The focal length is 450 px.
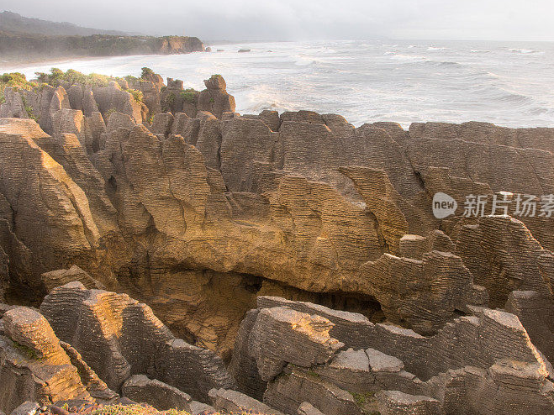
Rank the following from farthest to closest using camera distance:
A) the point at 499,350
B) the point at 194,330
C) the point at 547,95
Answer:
the point at 547,95 → the point at 194,330 → the point at 499,350

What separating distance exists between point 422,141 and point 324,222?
293 cm

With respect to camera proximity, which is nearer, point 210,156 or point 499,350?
point 499,350

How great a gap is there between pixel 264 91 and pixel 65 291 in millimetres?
40539

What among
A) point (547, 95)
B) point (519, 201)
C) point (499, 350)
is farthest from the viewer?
point (547, 95)

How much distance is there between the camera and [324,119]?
11880 mm

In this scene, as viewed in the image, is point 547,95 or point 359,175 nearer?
point 359,175

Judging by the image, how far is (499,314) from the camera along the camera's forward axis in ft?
21.5

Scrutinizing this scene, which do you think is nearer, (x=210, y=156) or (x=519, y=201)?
(x=519, y=201)

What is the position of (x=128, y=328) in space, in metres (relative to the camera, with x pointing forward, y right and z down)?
(7.87, -2.60, 2.12)

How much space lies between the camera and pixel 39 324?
6.61 meters

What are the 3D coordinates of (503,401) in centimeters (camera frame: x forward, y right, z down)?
(609, 310, 266)

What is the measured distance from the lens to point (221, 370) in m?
7.71

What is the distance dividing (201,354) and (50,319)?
2.76 m

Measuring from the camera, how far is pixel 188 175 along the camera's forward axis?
11.2 metres

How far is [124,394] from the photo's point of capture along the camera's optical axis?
7.25 meters

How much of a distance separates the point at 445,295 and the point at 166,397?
5.15 m

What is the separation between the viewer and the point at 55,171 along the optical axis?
10.7 metres

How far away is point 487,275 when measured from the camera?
29.0 feet

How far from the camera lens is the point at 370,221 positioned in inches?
407

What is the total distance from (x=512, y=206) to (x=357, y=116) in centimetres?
2525

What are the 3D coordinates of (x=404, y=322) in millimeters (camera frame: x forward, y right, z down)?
(8879, 2537, 2277)

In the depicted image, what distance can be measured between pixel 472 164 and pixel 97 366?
28.0 ft
